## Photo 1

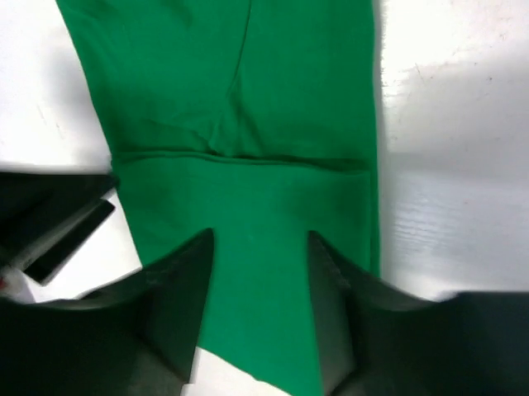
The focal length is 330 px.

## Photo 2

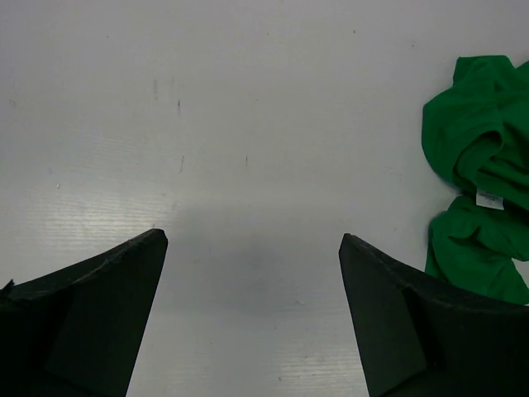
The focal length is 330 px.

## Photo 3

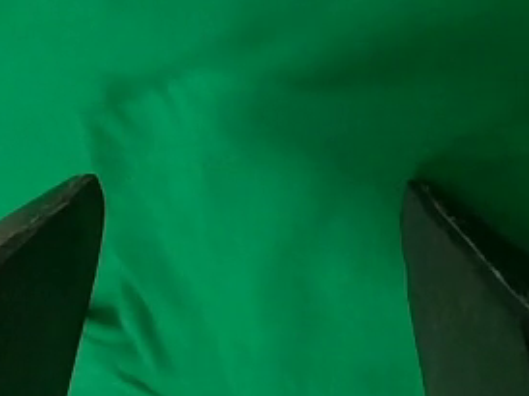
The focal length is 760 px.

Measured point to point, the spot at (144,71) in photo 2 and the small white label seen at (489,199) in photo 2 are 39.3 cm apart.
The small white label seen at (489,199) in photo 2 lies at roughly 36.1 cm from the camera.
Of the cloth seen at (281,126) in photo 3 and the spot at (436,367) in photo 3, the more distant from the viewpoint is the cloth seen at (281,126) in photo 3.
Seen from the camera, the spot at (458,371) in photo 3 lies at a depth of 10.4 cm.
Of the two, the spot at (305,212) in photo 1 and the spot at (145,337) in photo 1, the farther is the spot at (305,212) in photo 1.
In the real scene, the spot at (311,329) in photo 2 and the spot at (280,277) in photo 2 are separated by 6.5 cm, point to point.
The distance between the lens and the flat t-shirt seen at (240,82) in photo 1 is 18.1 cm.
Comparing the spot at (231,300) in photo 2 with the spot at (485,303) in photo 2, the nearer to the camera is the spot at (485,303) in photo 2.
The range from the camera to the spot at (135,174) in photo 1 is 25.6 cm.
